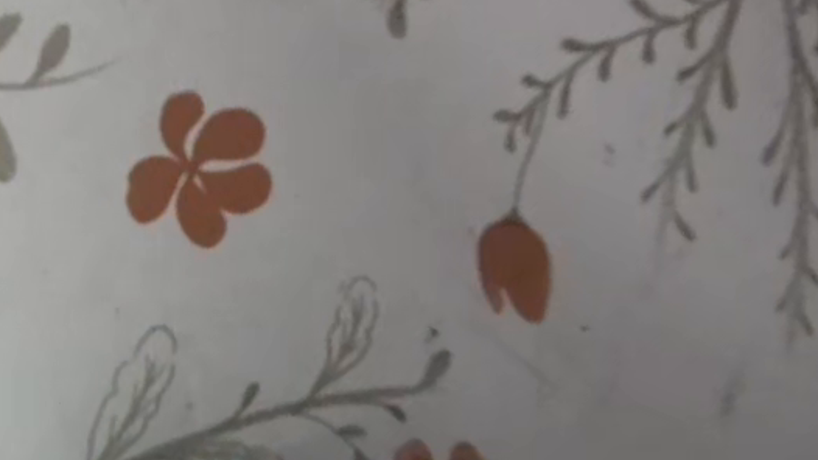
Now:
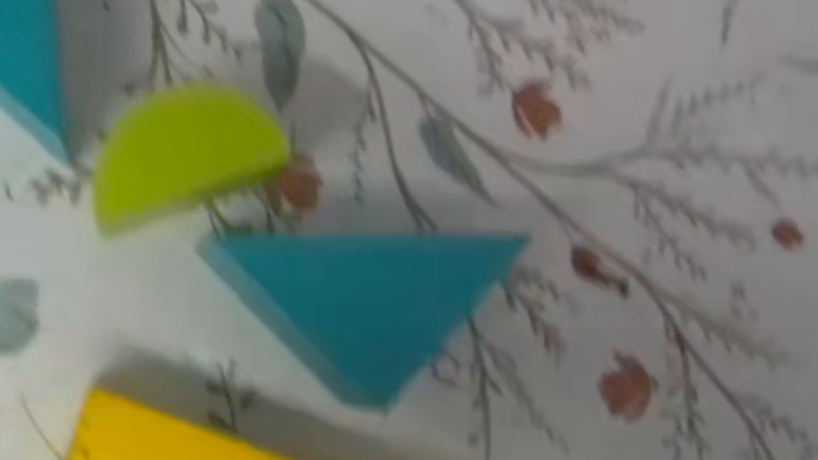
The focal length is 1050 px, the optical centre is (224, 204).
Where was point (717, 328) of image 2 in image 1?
out of view
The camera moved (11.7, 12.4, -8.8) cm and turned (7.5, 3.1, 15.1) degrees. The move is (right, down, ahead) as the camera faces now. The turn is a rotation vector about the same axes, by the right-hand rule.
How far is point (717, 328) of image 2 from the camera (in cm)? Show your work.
Match in image 1: out of view, so can't triangulate
Estimated depth ≈ 21.6 cm
